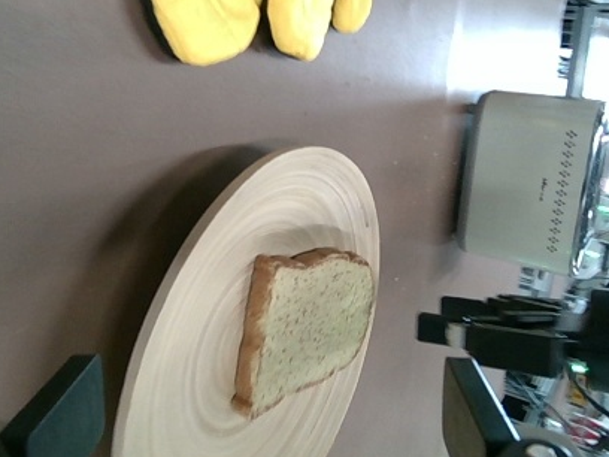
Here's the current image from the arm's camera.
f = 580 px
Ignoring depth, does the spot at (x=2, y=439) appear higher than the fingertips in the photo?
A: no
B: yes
A
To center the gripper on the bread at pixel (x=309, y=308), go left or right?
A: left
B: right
B
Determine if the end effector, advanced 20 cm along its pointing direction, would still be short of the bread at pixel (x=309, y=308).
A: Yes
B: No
A
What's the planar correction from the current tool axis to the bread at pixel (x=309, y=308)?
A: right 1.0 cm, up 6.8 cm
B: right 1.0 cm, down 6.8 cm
B
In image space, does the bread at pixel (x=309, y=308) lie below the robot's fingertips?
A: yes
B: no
B
